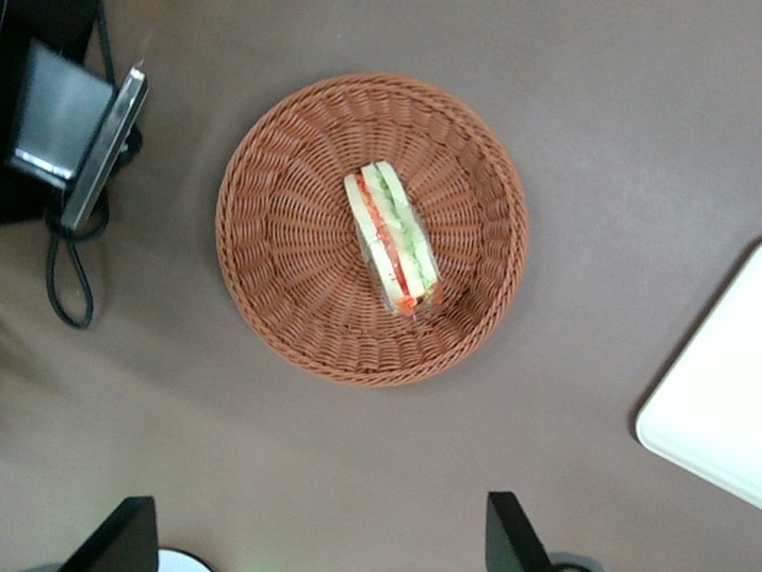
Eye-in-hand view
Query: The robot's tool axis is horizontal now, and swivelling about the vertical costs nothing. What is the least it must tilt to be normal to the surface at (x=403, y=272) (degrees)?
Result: 60°
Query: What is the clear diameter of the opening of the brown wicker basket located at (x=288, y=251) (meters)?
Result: 0.275 m
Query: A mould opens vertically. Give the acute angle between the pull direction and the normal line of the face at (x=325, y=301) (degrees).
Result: 6°
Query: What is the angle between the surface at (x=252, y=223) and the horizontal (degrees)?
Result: 55°
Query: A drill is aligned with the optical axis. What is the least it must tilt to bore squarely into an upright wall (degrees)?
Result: 77°
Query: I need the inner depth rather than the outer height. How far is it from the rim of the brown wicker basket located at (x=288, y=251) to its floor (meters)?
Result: 0.044 m
